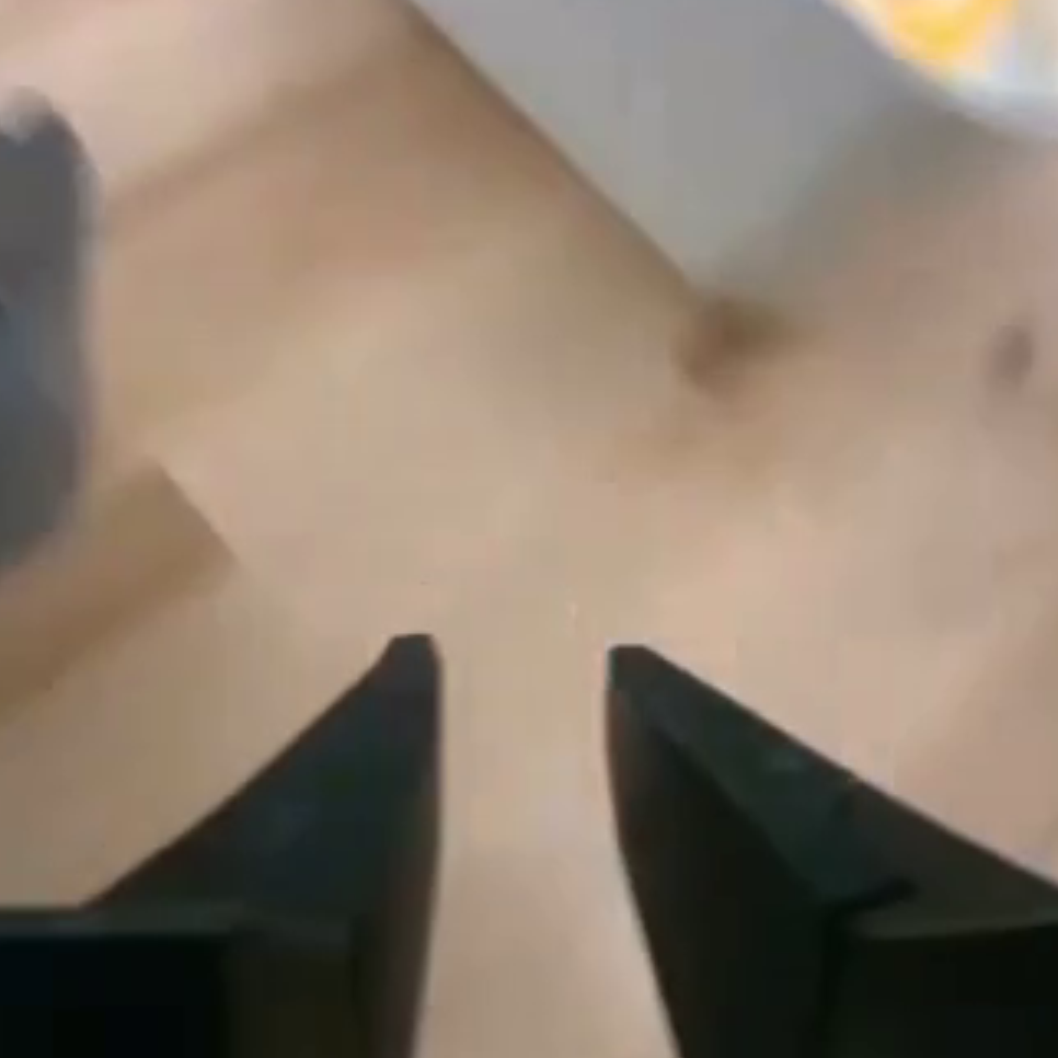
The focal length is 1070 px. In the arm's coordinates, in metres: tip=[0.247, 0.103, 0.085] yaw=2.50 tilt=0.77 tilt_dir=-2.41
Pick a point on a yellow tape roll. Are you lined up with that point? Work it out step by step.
Yellow tape roll: at (951, 4)
Going straight down, the gripper lands at: (399, 798)
Error right in the image ≈ 0.122 m
Error up in the image ≈ 0.177 m
Image right, in the arm's axes = (cos(yaw), sin(yaw)) = (cos(2.50), sin(2.50)) = (-0.801, 0.598)
Image up, in the arm's axes = (-sin(yaw), cos(yaw)) = (-0.598, -0.801)
Move = error right * image right + error up * image up = 0.122 * (-0.801, 0.598) + 0.177 * (-0.598, -0.801) = (-0.204, -0.069) m
Goal = tip + move = (0.247, 0.103) + (-0.204, -0.069) = (0.043, 0.034) m
Distance to move = sqrt((-0.204)^2 + (-0.069)^2) = 0.215 m
Lined up (within 0.02 m)? 0.215 >= 0.02, so no
